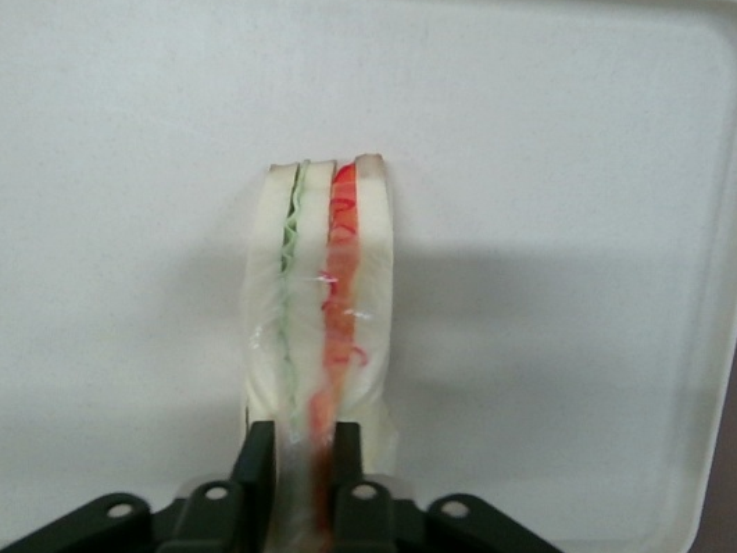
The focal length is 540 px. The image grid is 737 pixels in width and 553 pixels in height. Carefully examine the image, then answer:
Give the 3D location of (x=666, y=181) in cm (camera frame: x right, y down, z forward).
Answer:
(12.7, -4.0, 23.3)

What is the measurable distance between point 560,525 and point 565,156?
17.5 cm

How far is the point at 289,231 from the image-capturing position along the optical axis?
0.591 feet

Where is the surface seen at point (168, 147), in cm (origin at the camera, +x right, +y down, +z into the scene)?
(-7.9, -5.1, 21.0)

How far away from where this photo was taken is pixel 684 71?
8.83 inches

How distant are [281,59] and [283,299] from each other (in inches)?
3.91

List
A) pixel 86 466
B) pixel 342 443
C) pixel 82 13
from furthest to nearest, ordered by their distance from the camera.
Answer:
pixel 86 466
pixel 82 13
pixel 342 443

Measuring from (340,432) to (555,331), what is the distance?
131 mm

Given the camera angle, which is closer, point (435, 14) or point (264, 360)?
point (264, 360)

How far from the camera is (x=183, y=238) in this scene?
21.7 centimetres

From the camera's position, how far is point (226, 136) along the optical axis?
0.692 feet

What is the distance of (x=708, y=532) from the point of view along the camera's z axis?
273 mm

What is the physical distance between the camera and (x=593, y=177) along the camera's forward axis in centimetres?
22.9

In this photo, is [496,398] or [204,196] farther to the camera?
[496,398]

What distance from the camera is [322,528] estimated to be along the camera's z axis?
145mm

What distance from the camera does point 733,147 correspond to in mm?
232

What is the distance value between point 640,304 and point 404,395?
0.112 m

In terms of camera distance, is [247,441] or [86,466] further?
[86,466]

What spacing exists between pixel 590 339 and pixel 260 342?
0.507ft

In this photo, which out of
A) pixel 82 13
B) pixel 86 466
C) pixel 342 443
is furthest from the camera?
pixel 86 466

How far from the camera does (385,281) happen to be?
17.4 centimetres

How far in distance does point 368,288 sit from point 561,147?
0.112m

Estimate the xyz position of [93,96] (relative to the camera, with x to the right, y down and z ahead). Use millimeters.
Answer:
(-106, -69, 203)
